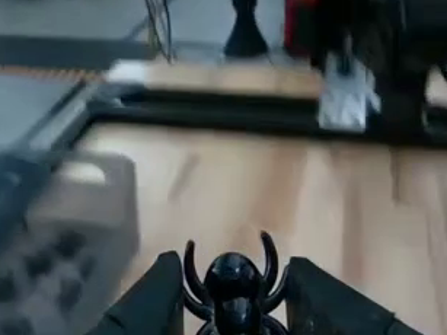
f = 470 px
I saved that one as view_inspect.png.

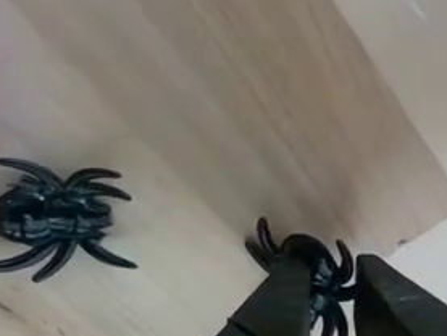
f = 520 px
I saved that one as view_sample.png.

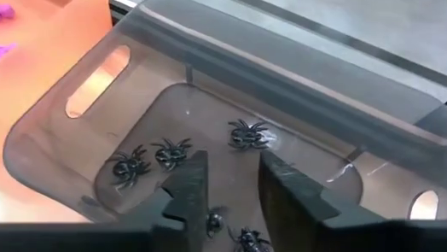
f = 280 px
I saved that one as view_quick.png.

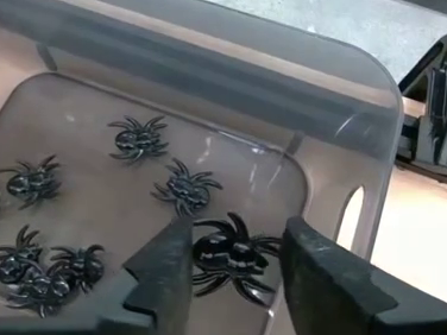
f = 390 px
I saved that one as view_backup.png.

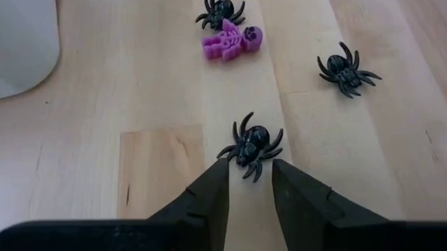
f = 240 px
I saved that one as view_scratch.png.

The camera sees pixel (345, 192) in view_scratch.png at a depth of 113 millimeters.
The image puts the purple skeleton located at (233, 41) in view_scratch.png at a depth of 136 millimeters.
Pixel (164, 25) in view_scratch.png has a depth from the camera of 153 millimeters.
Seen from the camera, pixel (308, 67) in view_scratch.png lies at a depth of 138 millimeters.
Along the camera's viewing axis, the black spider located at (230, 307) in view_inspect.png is 104 millimeters out.
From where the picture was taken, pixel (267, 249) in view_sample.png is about 111 millimeters away.
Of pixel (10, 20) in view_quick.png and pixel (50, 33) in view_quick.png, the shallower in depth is pixel (50, 33) in view_quick.png.
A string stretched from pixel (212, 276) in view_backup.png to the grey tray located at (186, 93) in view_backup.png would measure 99 millimeters.
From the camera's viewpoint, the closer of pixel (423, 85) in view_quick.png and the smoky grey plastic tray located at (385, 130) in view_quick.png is the smoky grey plastic tray located at (385, 130) in view_quick.png.
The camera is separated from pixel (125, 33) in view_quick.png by 169 millimeters.
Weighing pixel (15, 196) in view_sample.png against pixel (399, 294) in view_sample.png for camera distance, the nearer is pixel (399, 294) in view_sample.png.
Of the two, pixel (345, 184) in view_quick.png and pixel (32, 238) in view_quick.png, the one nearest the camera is pixel (32, 238) in view_quick.png.
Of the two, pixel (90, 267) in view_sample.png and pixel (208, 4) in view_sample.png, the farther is pixel (90, 267) in view_sample.png.
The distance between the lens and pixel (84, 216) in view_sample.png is 106 millimeters.
